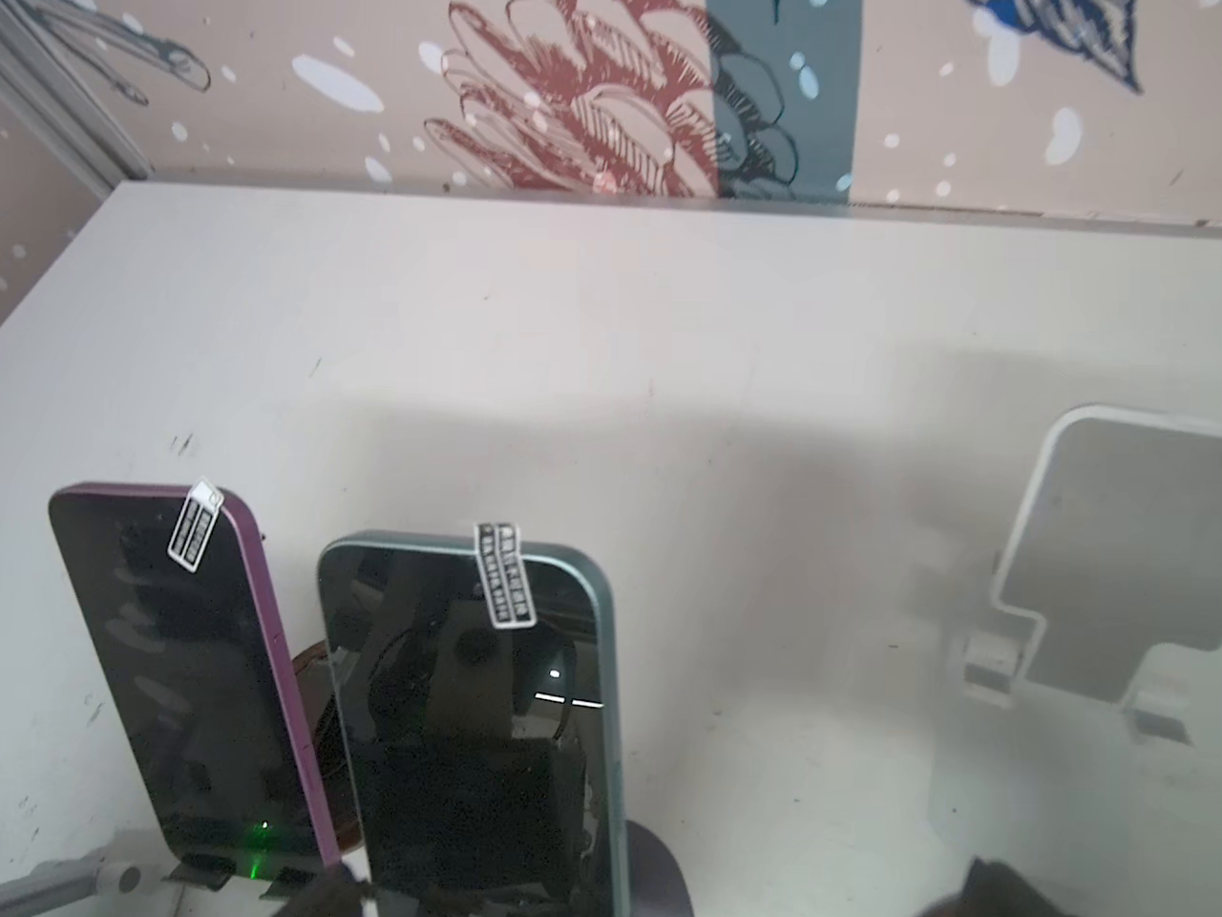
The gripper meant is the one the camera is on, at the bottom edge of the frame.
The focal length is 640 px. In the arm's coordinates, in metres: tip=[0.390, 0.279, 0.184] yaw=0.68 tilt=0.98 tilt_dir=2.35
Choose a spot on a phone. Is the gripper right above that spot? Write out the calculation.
Phone: pixel (184, 627)
Going straight down, the gripper lands at: (735, 911)
Offset right in the picture ≈ -0.170 m
Offset up in the picture ≈ 0.073 m
Picture right, in the arm's axes = (cos(yaw), sin(yaw)) = (cos(0.68), sin(0.68)) = (0.778, 0.629)
Picture up, in the arm's axes = (-sin(yaw), cos(yaw)) = (-0.629, 0.778)
Move = offset right × picture right + offset up × picture up = -0.170 × (0.778, 0.629) + 0.073 × (-0.629, 0.778) = (-0.178, -0.050) m
New position = tip + move = (0.390, 0.279) + (-0.178, -0.050) = (0.212, 0.229) m
Length of the move = √((-0.178)² + (-0.050)²) = 0.185 m
Lined up (within 0.02 m)? 0.185 ≥ 0.02, so no
